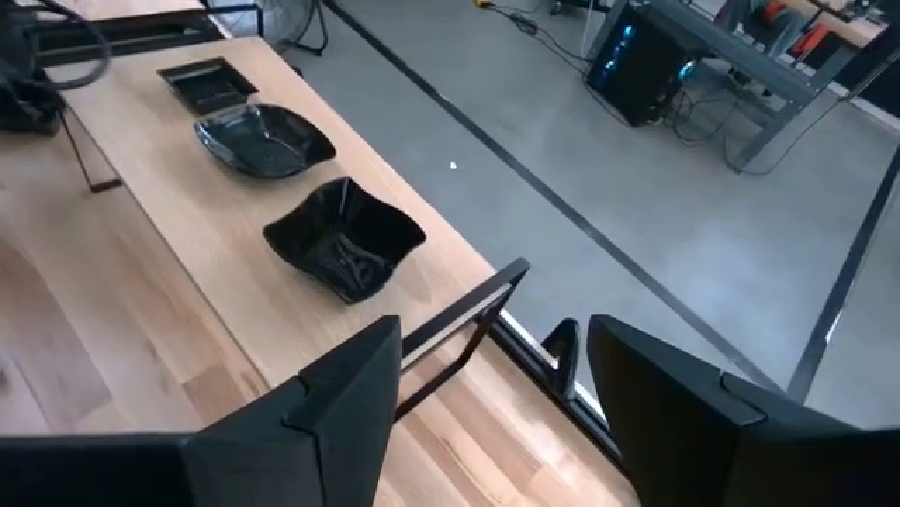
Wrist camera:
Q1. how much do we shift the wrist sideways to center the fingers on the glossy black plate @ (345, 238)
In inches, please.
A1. 3.9 left

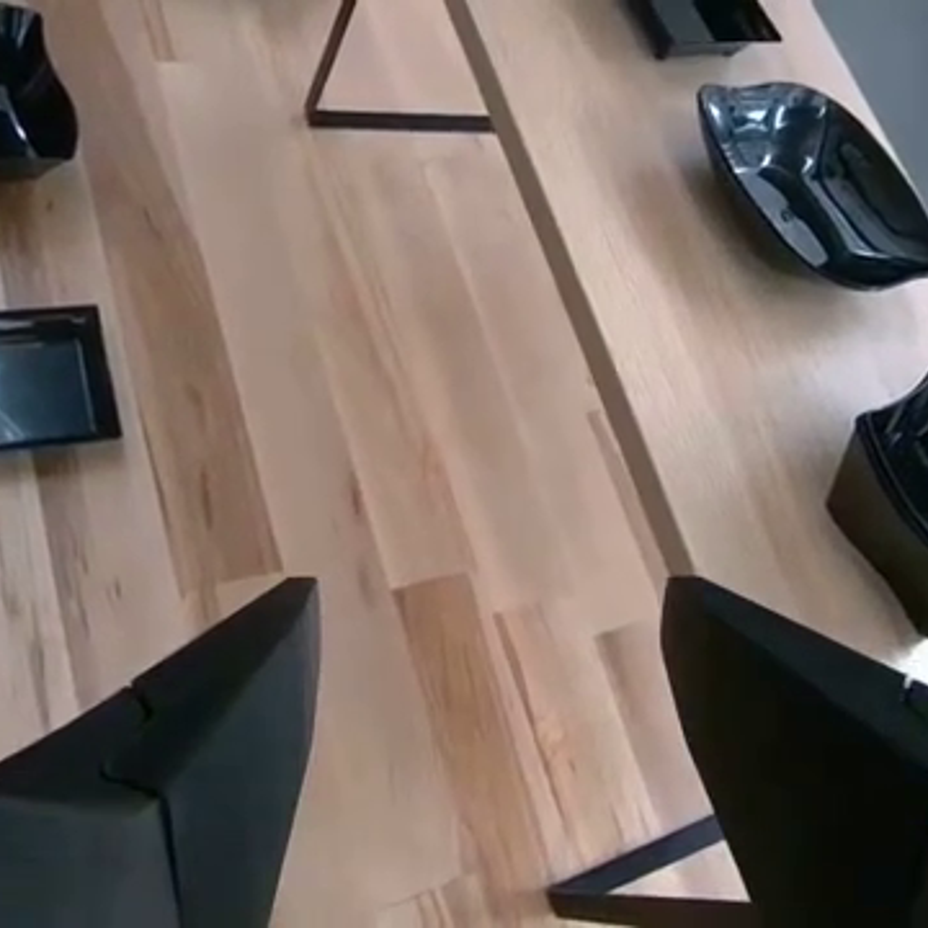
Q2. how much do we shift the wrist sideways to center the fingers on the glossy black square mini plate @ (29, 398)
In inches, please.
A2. 6.7 left

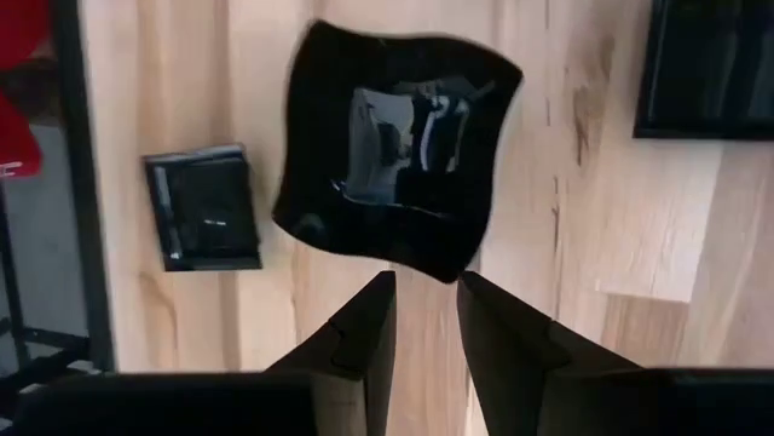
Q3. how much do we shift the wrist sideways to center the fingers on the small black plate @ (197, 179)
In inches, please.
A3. 4.5 left

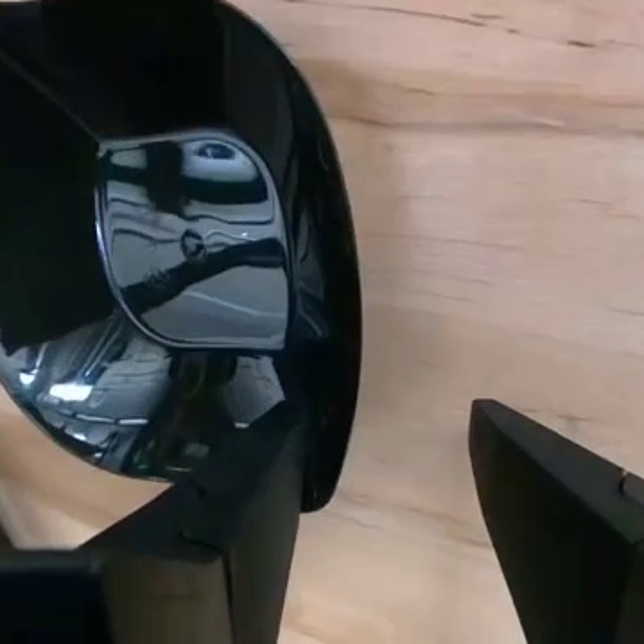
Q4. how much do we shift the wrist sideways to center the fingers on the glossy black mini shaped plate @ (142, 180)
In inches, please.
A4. 1.9 left

